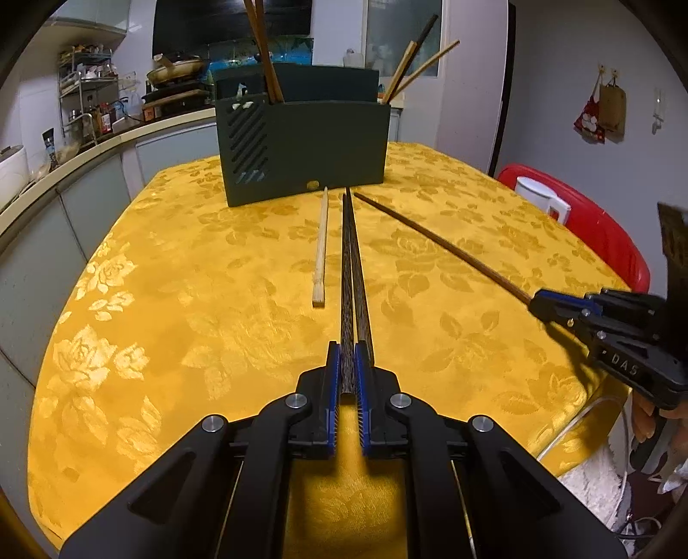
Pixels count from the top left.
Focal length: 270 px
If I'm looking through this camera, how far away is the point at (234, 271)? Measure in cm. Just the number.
19.4
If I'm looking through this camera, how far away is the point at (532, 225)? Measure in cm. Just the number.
29.5
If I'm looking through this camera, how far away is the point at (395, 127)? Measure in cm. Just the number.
100.5
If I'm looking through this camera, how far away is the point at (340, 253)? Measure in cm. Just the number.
21.5
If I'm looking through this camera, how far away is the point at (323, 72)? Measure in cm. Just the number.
24.9
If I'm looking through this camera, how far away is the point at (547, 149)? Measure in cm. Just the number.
140.2
